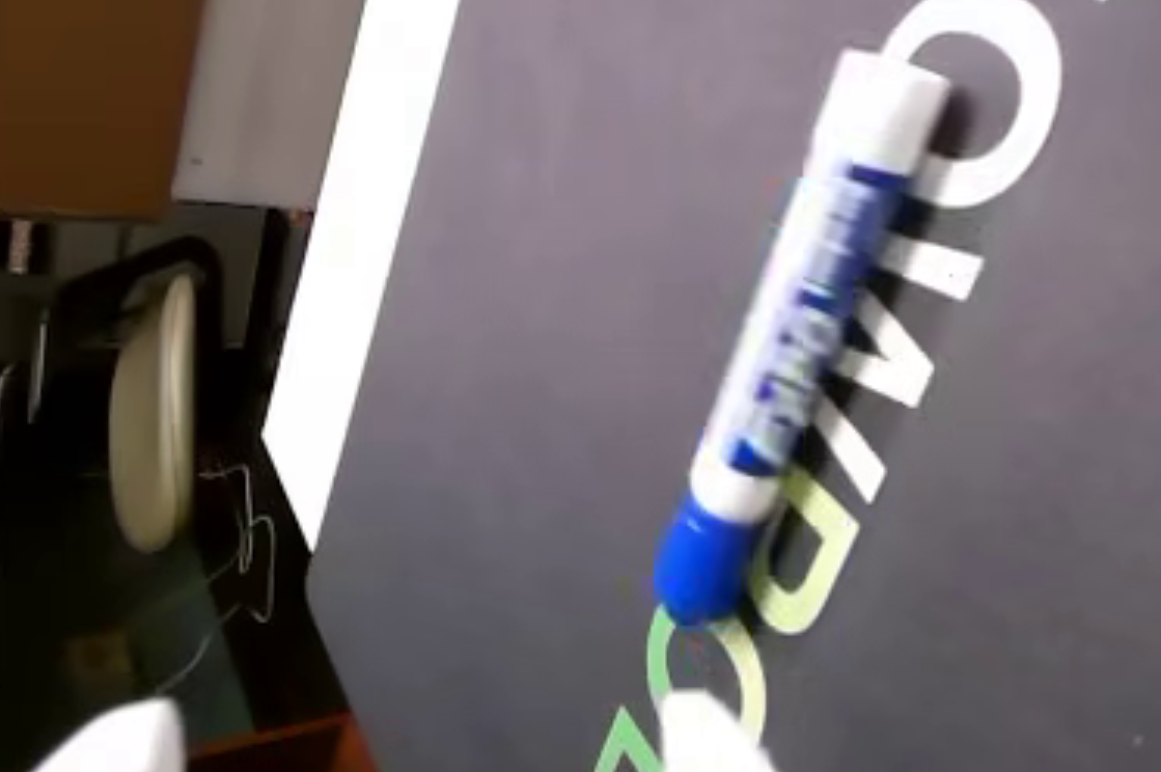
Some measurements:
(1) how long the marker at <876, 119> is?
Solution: Approx. 4.8 inches
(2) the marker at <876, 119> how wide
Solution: Approx. 0.7 inches
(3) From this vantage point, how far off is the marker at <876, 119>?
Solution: Approx. 7.4 inches
